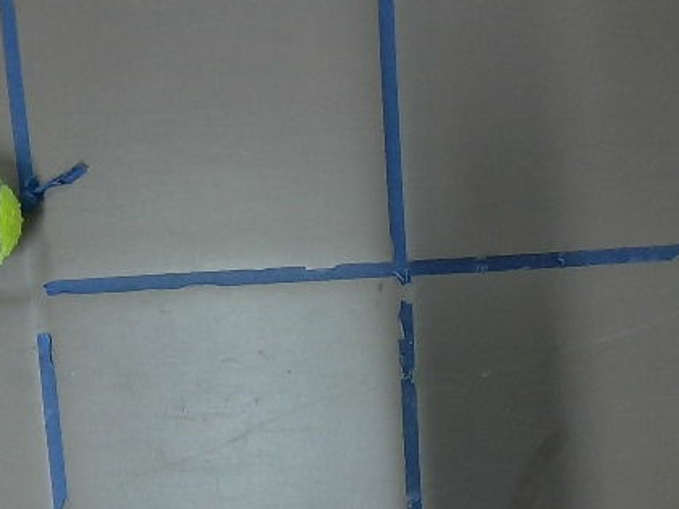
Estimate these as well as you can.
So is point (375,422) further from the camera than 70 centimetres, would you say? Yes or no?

No.

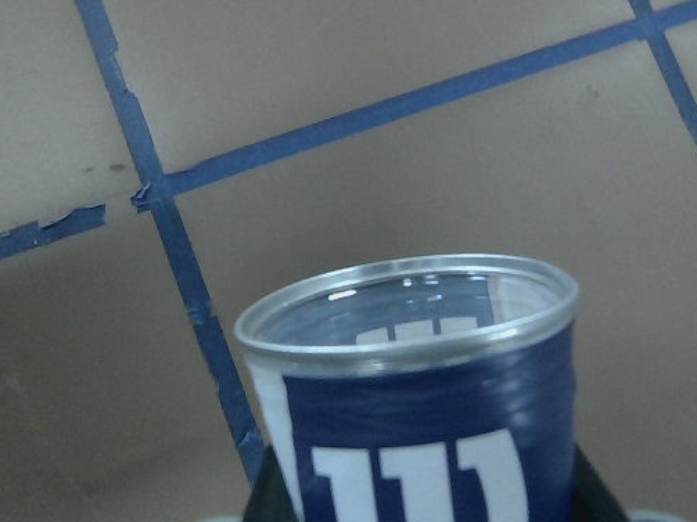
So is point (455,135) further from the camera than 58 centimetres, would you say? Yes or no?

No.

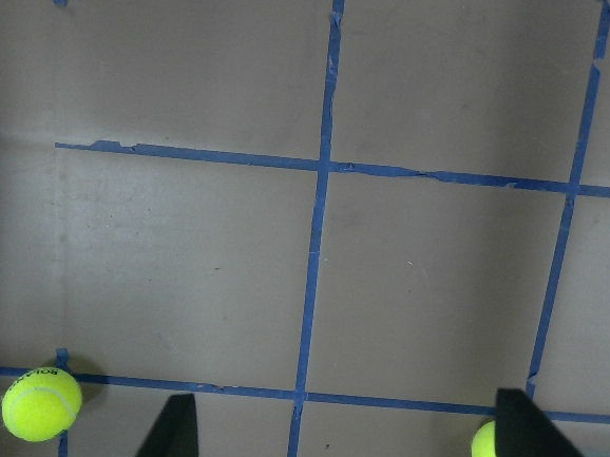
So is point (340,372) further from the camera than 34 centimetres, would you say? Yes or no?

Yes.

